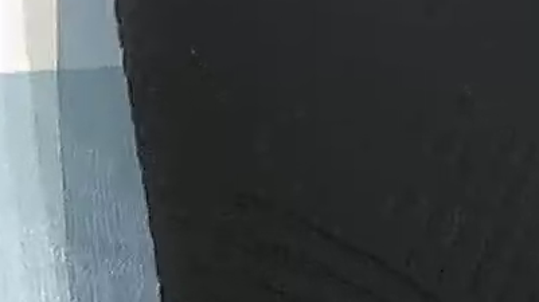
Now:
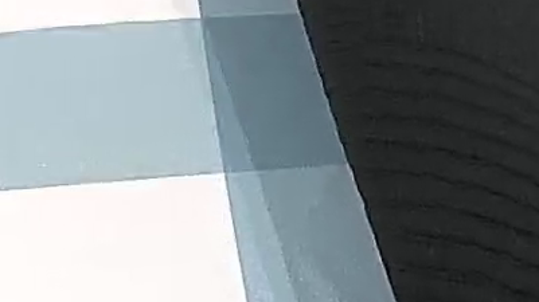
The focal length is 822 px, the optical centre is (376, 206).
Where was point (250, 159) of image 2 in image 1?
[106, 296]
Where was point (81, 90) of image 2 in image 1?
out of view
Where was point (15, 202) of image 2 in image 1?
out of view
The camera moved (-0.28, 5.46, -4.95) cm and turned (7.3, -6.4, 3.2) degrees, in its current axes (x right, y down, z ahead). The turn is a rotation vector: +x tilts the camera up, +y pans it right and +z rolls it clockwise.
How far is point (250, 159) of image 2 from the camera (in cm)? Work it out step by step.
In image 1: (106, 296)
Lens distortion: too large to triangulate
Estimated depth ~ 21.5 cm
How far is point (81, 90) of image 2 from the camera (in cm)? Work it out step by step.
In image 1: out of view, so can't triangulate
Estimated depth ~ 22.3 cm
